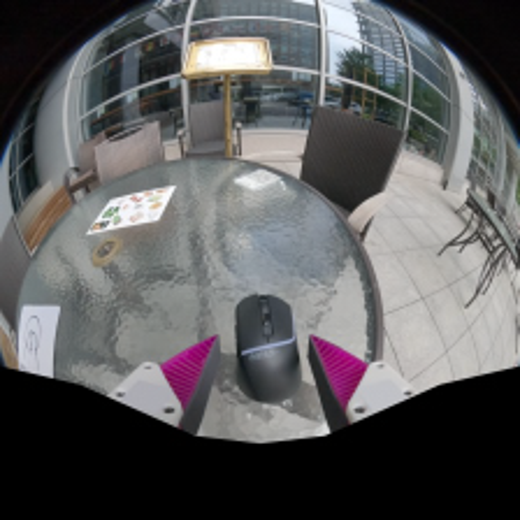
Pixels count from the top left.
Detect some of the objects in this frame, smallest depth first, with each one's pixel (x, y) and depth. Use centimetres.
black computer mouse: [268, 356]; 16.1 cm
black metal table: [131, 298]; 23.8 cm
round brass ring: [107, 249]; 29.8 cm
white paper: [128, 210]; 39.2 cm
white paper: [256, 179]; 46.8 cm
beige patio chair: [365, 212]; 54.3 cm
dark wicker chair: [349, 159]; 84.3 cm
dark wicker chair: [126, 152]; 95.2 cm
dark wicker chair: [207, 119]; 186.9 cm
black metal table: [305, 110]; 227.6 cm

